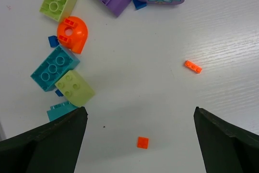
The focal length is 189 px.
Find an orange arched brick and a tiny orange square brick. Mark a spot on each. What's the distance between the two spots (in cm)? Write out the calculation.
Orange arched brick: at (73, 32), depth: about 26.6 cm
Tiny orange square brick: at (143, 142), depth: about 28.4 cm
Gap across the image: about 18.8 cm
Depth gap = 28.4 - 26.6 = 1.8 cm
Straight-line distance = sqrt(gap across the image^2 + depth gap^2) = sqrt(18.8^2 + 1.8^2) = 18.9 cm
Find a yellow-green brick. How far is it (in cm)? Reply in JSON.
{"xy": [59, 0], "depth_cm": 25.3}
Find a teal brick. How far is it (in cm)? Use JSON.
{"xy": [54, 67], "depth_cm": 26.7}
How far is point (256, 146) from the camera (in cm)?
7.3
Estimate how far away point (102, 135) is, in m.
0.289
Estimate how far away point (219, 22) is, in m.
0.260
